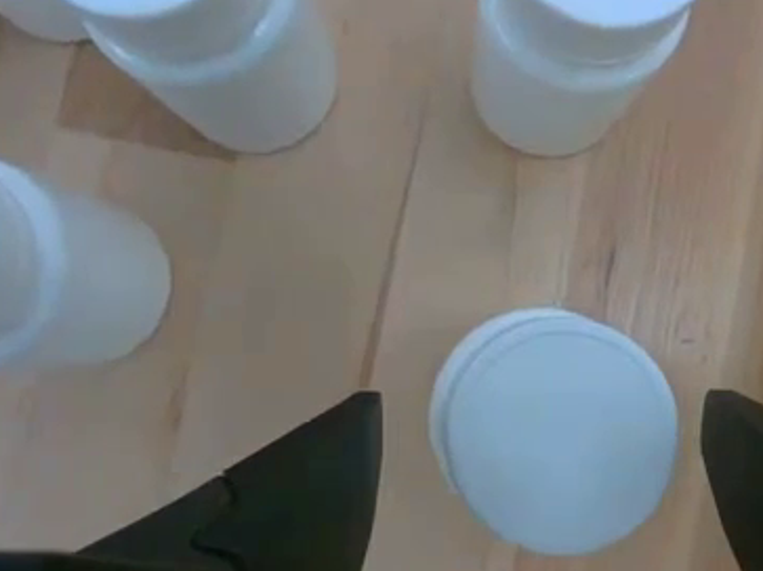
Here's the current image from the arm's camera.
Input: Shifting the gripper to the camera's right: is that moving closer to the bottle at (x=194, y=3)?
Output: no
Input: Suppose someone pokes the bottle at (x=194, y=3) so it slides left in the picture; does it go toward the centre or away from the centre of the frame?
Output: away from the centre
